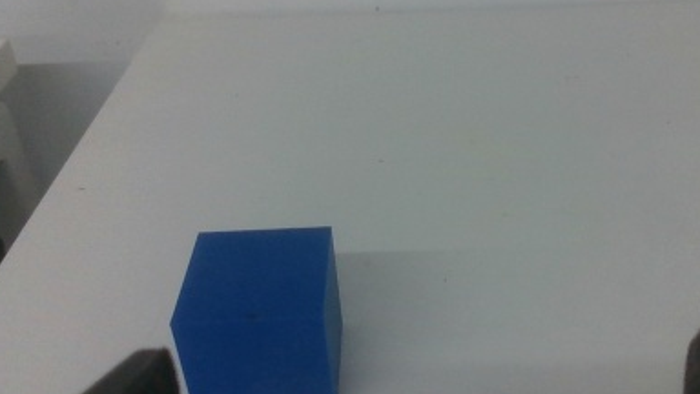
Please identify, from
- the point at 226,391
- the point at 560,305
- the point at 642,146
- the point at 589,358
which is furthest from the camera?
the point at 642,146

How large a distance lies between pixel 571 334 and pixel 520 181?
111 mm

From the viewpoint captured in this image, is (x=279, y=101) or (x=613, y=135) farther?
(x=279, y=101)

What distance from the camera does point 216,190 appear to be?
43.3cm

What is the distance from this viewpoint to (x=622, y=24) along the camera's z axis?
0.563 m

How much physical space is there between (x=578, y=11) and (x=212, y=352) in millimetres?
419

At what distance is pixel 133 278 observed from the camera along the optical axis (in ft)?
1.243

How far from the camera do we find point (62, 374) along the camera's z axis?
1.089 ft

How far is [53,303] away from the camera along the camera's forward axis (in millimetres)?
368

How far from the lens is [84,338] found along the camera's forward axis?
13.73 inches

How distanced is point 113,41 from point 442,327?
0.411 meters

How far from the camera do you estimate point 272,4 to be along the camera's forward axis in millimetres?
616

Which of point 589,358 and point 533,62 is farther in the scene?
point 533,62

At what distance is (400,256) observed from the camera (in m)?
0.374

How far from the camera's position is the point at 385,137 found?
1.516 feet

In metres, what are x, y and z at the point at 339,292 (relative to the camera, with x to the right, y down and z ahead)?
(-0.004, 0.041, 0.357)

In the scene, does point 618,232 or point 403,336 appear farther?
point 618,232

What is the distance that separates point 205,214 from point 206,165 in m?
0.047

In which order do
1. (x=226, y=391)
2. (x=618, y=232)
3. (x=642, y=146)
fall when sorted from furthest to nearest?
(x=642, y=146), (x=618, y=232), (x=226, y=391)

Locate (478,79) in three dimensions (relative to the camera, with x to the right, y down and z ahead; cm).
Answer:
(8.0, -7.4, 51.2)

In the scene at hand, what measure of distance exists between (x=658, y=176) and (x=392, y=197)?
0.444ft

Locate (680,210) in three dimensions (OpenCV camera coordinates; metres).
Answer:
(0.157, 0.007, 0.383)

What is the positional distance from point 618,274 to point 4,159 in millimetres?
462
